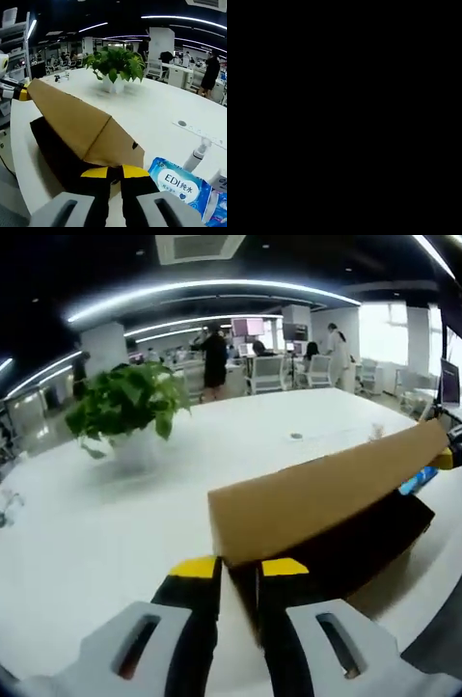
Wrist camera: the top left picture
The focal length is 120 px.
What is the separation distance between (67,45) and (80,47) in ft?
2.663

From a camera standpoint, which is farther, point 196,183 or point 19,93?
point 19,93

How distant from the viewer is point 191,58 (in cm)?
423.7

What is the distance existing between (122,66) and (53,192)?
2.069ft

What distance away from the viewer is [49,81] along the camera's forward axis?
1.076 meters

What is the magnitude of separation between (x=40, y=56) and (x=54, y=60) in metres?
1.064

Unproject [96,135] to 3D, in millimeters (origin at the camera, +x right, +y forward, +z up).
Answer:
(-13, 85, -16)

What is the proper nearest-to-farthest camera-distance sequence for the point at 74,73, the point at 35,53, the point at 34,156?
the point at 34,156 → the point at 74,73 → the point at 35,53

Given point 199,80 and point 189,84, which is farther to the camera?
point 189,84

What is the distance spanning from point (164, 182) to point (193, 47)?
22.336 ft

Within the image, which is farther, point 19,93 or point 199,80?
point 199,80

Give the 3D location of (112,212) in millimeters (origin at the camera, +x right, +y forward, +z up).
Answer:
(-3, 170, -201)

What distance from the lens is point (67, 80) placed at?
1047 mm

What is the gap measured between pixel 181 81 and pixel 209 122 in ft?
8.595

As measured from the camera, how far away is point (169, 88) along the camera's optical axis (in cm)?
85.6

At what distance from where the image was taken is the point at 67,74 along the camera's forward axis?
1126mm

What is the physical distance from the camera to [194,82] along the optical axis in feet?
7.377

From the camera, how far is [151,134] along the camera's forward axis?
38.6 cm

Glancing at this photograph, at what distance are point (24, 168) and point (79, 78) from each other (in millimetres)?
1005

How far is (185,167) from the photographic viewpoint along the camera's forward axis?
0.715ft

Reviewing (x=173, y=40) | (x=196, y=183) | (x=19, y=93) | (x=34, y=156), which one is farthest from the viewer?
(x=173, y=40)

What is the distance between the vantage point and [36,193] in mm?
180

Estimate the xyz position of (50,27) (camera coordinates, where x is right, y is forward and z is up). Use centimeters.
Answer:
(-308.6, 376.4, 420.9)
